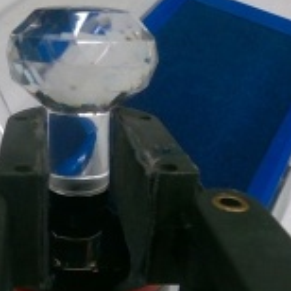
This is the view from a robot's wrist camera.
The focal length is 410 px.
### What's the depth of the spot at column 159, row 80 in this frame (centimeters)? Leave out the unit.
17.5

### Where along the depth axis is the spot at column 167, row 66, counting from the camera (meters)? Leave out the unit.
0.182

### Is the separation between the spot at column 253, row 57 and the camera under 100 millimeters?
No

